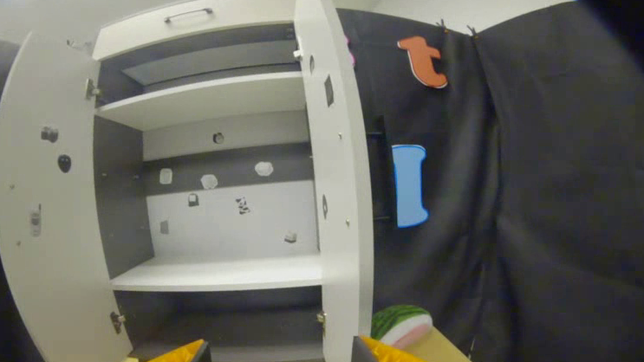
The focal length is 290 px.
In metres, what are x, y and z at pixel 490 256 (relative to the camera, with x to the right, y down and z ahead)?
(0.731, 0.316, 0.990)

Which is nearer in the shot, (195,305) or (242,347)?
(242,347)

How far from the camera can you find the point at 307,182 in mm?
772

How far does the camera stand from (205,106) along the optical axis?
2.020 feet

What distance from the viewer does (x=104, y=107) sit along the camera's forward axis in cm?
46.1

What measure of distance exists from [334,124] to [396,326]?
0.65 metres

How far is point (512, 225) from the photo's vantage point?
2.957 ft

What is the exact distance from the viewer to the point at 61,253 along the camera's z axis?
0.30 metres

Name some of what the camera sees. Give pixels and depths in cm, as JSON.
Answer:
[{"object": "cabinet", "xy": [223, 273], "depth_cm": 57.0}]

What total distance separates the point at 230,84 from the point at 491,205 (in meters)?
1.03

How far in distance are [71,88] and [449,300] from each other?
141.1 centimetres

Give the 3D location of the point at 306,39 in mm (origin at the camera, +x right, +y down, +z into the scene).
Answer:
(-14, -274, 414)

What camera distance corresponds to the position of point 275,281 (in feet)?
1.71

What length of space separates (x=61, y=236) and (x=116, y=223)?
20.7cm

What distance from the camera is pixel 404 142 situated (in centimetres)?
93.3

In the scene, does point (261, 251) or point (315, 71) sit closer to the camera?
point (315, 71)

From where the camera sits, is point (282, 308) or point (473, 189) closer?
point (282, 308)

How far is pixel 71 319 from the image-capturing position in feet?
0.88
